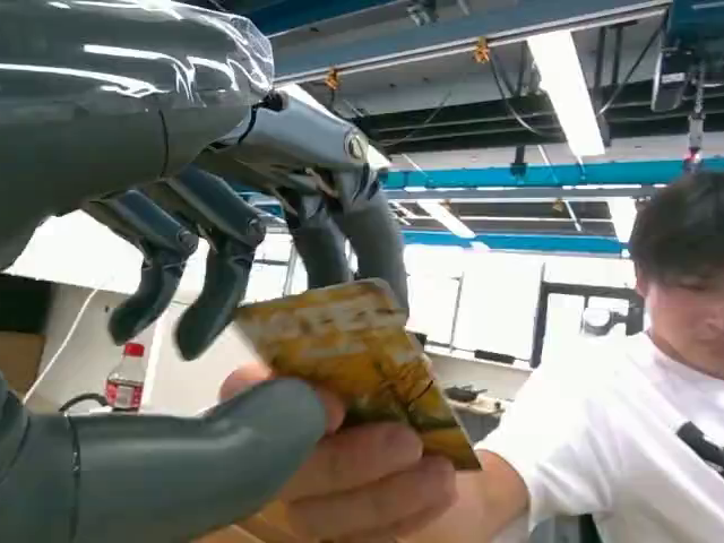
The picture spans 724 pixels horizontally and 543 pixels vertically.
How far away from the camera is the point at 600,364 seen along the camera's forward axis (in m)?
0.706

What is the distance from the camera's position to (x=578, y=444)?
0.642 metres

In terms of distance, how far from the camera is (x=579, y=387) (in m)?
0.690

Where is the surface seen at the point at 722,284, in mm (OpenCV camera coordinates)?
(421, 15, 598)

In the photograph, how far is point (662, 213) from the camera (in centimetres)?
63.7

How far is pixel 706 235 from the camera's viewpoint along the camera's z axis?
0.591 metres

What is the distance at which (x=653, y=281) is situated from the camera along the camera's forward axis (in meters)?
0.657

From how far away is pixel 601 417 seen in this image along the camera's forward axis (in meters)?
0.656

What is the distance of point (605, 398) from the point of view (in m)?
0.667

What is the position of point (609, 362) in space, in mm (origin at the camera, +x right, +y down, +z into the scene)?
(345, 128, 704)

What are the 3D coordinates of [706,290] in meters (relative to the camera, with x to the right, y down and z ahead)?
(0.412, 0.023, 0.611)

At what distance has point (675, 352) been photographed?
682 mm
